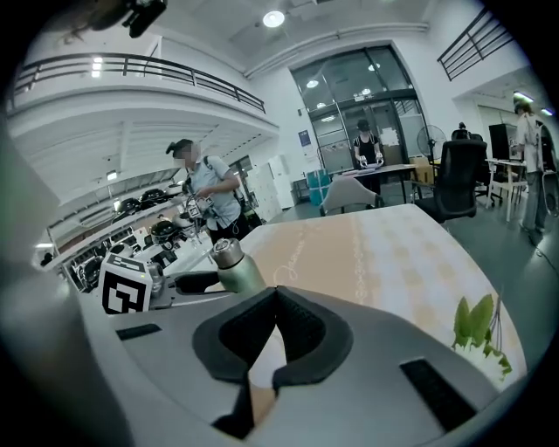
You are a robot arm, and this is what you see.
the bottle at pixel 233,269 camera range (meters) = 0.20
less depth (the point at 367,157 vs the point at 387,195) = point at 367,157
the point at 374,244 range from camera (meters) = 0.27
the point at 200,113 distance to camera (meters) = 1.56
